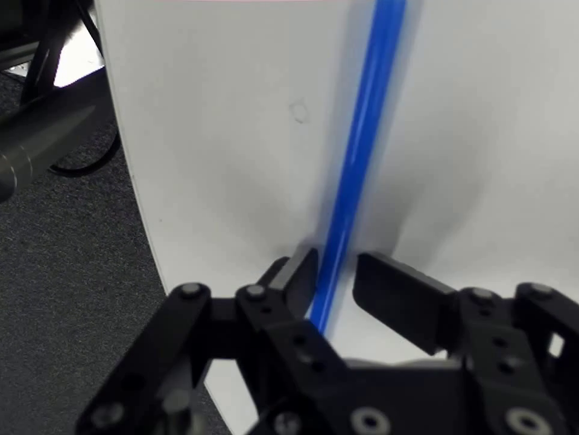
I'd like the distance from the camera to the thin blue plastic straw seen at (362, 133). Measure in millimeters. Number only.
135
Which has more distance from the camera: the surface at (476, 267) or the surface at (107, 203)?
surface at (107, 203)
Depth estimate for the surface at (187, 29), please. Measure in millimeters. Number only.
124
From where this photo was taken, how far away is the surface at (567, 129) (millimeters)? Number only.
134
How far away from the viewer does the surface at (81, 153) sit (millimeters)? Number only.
969
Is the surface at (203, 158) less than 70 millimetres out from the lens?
nope
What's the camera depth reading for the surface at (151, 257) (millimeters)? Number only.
1131
